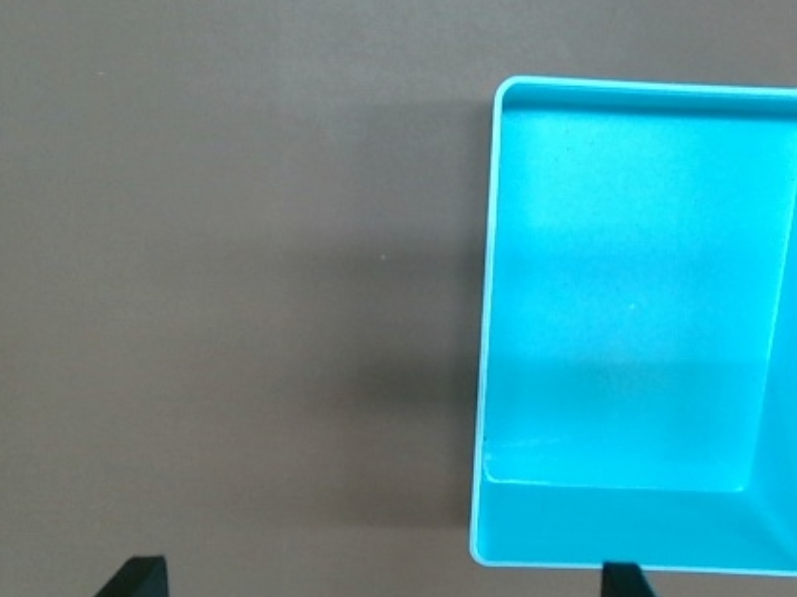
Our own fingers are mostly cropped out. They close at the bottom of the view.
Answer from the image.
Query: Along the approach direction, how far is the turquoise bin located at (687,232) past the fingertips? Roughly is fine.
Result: About 0.39 m, forward only.
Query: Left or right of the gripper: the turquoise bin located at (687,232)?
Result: Right, I think.
